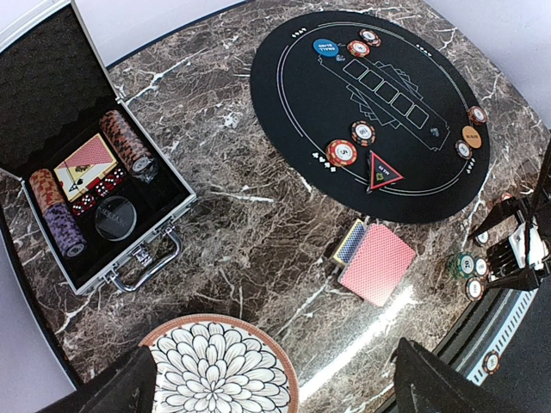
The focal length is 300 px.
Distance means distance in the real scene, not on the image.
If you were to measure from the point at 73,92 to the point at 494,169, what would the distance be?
2.344 feet

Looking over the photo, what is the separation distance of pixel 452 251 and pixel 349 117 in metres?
0.27

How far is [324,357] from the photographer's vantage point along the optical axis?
1.115 ft

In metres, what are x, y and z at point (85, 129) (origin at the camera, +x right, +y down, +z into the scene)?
(-0.273, -0.117, 0.375)

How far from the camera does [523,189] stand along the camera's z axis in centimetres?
45.0

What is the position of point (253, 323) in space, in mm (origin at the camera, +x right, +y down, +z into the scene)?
(-18, 145, 348)

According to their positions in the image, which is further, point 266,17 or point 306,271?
point 266,17

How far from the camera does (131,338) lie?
0.33 m

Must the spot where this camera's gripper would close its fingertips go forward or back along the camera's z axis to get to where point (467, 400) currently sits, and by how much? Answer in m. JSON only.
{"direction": "back", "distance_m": 0.043}

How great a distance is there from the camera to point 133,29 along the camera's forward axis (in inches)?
17.36

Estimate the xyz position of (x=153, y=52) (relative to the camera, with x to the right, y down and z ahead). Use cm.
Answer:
(-21.1, -28.7, 46.7)

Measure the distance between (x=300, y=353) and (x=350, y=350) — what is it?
6.8 cm

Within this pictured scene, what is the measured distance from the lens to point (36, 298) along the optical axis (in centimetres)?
32.4

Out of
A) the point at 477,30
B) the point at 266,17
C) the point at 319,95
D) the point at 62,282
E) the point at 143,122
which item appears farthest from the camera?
the point at 477,30

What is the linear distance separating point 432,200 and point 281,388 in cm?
35.2

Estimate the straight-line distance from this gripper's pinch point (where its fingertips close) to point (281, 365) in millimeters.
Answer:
257

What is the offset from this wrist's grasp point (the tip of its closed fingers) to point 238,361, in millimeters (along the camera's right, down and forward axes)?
(-37, 132, 230)

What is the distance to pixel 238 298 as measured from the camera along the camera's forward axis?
0.36m

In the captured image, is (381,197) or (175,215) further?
(381,197)

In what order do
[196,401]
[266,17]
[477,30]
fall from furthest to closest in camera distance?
[477,30]
[266,17]
[196,401]

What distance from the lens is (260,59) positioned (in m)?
0.47

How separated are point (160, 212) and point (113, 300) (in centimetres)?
13.6

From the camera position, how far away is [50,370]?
0.29 meters

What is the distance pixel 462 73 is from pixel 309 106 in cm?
41.8

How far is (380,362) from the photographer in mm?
341

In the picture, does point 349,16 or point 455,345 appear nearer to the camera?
point 455,345

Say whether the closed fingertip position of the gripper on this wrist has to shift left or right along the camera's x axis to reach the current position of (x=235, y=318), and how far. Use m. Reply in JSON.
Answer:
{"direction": "left", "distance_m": 0.039}
